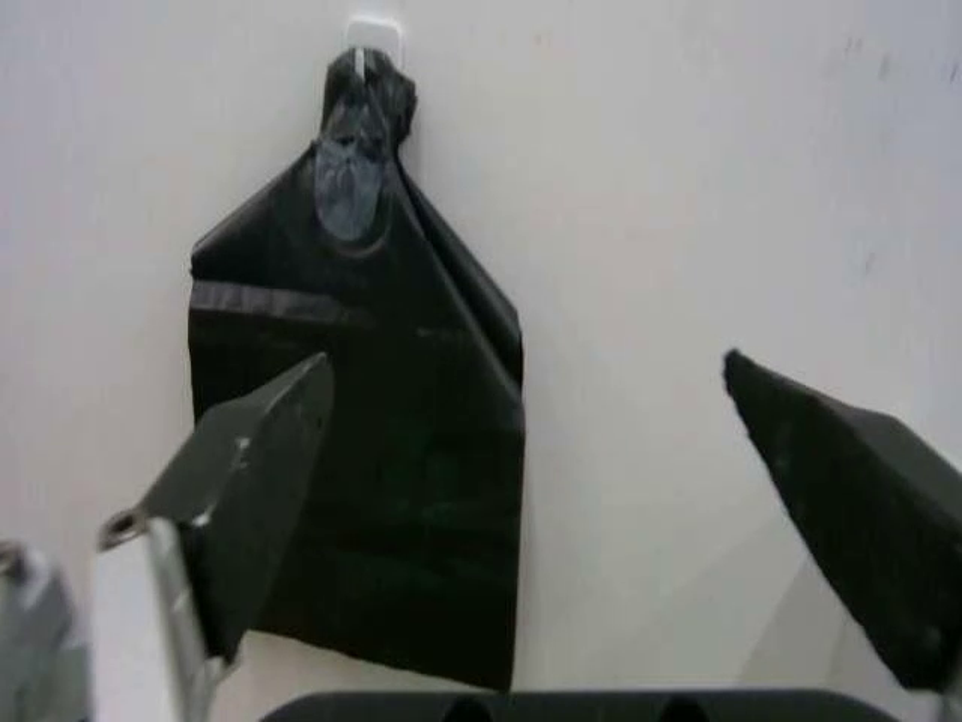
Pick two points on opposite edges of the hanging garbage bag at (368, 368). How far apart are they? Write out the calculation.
True size: about 29.8 cm
Opposite edges: (191, 368), (522, 368)
Size in pixels = 522 - 191 = 331 px
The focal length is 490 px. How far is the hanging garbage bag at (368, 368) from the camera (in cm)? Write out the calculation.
Distance = focal length * true size / size in pixels = 490 * 29.8 / 331 = 44.1 cm
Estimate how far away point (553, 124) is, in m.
0.421
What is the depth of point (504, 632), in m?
0.475
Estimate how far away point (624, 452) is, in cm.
46.8
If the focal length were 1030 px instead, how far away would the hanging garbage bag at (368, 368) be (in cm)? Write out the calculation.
Distance = focal length * true size / size in pixels = 1030 * 29.8 / 331 = 92.7 cm
